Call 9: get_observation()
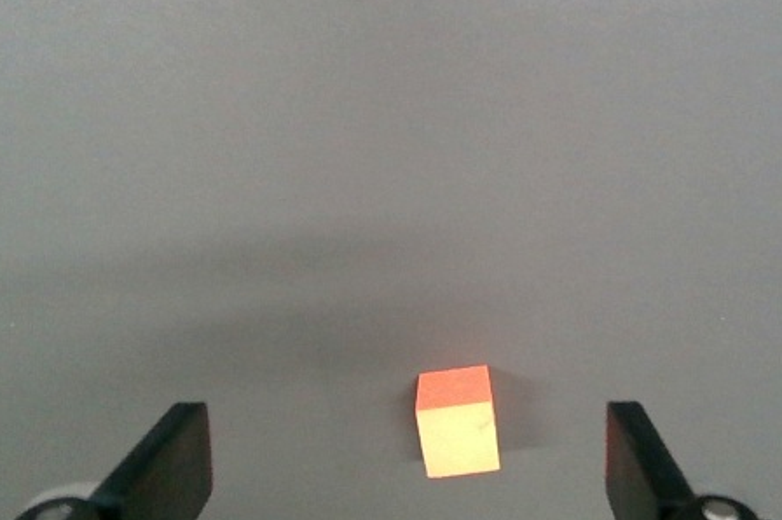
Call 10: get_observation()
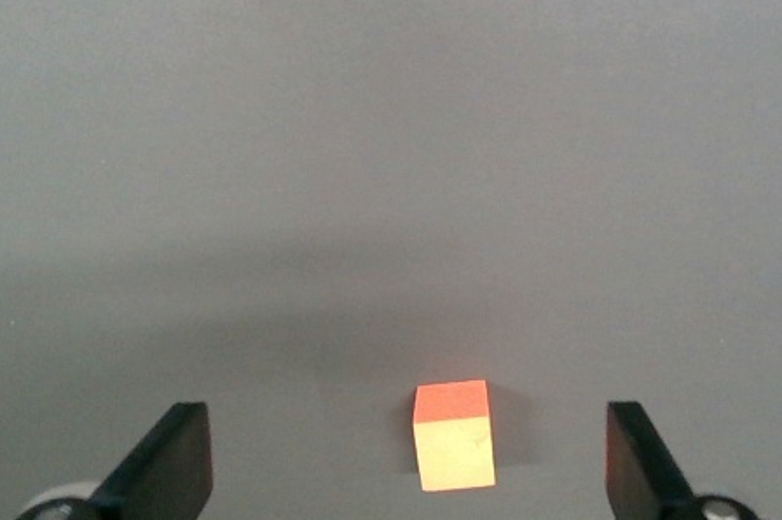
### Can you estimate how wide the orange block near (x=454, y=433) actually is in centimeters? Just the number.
6.3

